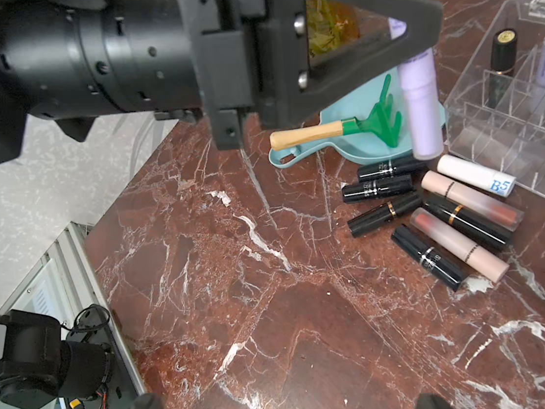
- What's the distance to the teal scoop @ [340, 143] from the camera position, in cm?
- roughly 41.1 cm
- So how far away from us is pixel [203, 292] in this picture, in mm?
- roughly 440 mm
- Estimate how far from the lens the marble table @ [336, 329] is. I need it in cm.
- roughly 33.5 cm
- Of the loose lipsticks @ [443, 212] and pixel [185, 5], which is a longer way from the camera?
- the loose lipsticks @ [443, 212]
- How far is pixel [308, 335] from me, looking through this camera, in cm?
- roughly 34.6 cm
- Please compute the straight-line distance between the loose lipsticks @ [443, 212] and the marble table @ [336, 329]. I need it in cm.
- roughly 15.3 cm
